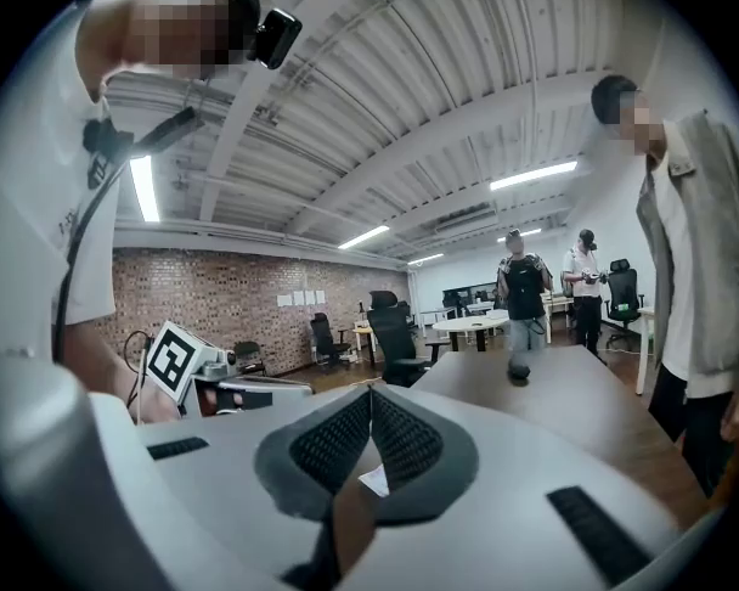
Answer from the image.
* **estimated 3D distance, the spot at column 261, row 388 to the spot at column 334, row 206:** 2842mm.
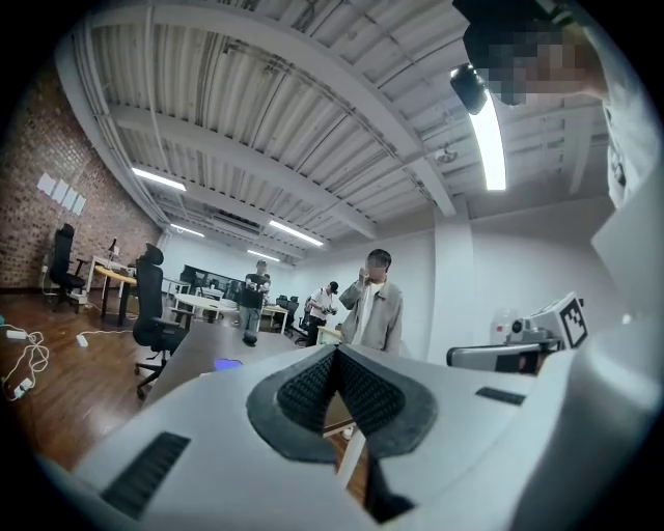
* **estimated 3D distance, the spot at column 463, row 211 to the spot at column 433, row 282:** 1169mm.
